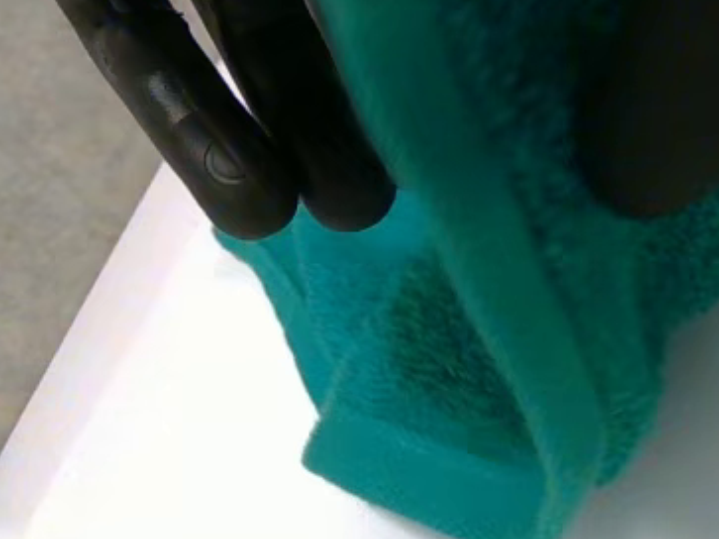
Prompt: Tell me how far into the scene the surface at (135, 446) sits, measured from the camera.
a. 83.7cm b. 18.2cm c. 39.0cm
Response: c. 39.0cm

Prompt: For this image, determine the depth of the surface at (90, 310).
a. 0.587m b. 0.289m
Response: a. 0.587m

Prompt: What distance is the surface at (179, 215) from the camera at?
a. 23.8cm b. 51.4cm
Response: b. 51.4cm

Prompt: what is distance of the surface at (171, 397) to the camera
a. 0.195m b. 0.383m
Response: b. 0.383m

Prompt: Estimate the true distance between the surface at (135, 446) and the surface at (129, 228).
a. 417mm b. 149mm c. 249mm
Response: c. 249mm

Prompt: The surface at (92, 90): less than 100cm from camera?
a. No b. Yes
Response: b. Yes

